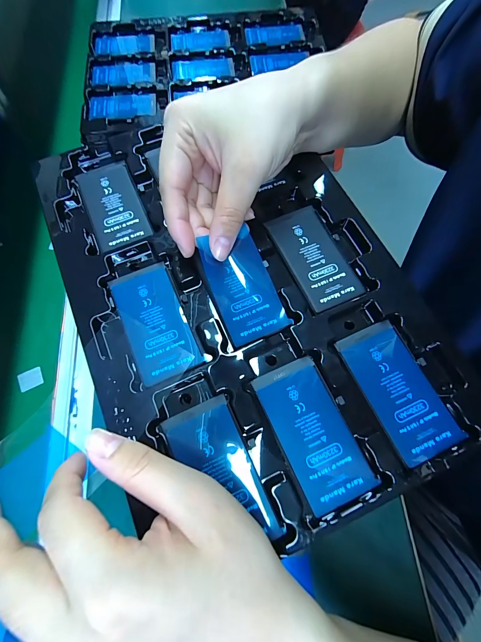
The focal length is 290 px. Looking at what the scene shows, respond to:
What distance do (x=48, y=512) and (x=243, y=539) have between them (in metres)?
0.082

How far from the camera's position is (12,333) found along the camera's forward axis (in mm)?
330

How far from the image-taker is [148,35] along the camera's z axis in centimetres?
41.9

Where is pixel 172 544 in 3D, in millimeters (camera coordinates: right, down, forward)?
(-27, 88, 110)

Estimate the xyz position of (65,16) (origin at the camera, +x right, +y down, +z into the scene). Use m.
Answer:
(-0.368, -0.636, 0.602)

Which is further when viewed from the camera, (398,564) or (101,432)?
(398,564)

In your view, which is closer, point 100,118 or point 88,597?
point 88,597

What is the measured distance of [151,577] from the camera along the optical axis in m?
0.098

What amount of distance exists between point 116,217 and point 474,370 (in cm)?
29.1

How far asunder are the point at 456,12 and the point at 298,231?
199 mm

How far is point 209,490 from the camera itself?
129mm

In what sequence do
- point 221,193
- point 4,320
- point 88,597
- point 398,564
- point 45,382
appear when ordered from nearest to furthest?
1. point 88,597
2. point 221,193
3. point 398,564
4. point 45,382
5. point 4,320

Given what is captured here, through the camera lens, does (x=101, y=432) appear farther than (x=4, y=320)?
No

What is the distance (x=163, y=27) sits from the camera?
420mm

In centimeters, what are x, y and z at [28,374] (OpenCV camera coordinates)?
(-23.0, 5.8, 30.0)

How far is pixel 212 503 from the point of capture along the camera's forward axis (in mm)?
123

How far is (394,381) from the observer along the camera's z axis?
0.623ft

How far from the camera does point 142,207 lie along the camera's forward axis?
230mm

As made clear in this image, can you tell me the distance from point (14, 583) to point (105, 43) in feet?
1.968

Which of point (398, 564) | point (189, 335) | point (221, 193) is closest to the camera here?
point (221, 193)

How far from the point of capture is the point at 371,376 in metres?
0.191

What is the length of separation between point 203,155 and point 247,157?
0.099ft

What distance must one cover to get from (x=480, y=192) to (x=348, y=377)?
0.154 metres
